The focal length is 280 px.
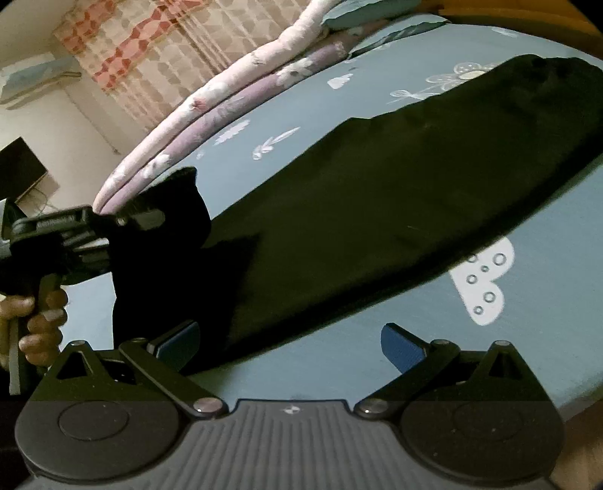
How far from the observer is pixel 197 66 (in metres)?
2.006

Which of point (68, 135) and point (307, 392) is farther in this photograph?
point (68, 135)

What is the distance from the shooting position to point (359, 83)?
0.525 metres

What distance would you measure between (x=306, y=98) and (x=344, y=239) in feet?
1.936

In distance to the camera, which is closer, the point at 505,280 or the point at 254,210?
the point at 505,280

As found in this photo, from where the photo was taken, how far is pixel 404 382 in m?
0.070

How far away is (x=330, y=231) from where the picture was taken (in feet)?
0.813

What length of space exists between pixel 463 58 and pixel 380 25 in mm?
601

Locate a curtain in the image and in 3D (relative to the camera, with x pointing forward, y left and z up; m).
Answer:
(158, 49), at (1.839, 1.243, 1.952)

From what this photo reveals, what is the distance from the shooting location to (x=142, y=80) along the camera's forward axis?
205.9 centimetres

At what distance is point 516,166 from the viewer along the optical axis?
15.9 cm

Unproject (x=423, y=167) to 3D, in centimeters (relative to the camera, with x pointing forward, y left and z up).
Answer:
(22.8, -12.0, 8.5)

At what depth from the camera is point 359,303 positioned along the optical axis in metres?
0.196

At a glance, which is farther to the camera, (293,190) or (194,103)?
(194,103)

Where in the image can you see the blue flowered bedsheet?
[377, 354]

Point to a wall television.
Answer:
(19, 169)

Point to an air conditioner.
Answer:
[38,77]

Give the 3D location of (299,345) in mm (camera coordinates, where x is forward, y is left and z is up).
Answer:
(200, -5, -63)

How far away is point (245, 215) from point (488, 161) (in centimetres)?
28.7

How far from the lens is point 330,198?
0.918 ft

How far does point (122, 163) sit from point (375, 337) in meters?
1.587
